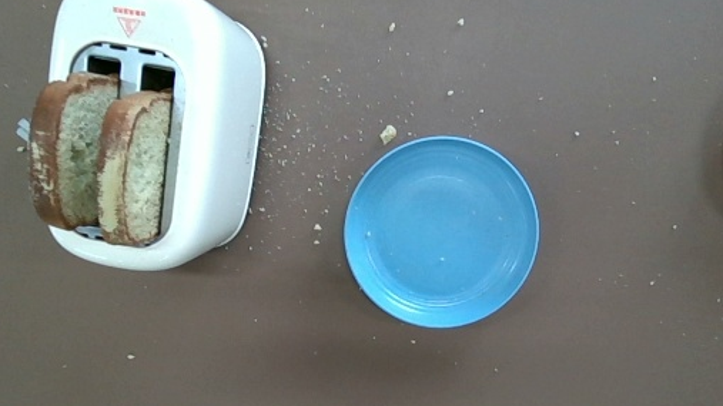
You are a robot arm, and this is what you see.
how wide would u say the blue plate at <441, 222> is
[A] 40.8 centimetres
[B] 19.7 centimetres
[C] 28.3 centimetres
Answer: B
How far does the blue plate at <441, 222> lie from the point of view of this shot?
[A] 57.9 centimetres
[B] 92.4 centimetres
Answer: A
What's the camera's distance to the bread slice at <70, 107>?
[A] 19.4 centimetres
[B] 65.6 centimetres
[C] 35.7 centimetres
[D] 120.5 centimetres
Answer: C
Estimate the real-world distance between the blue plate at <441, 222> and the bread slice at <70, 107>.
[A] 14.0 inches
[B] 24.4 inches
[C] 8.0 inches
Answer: A
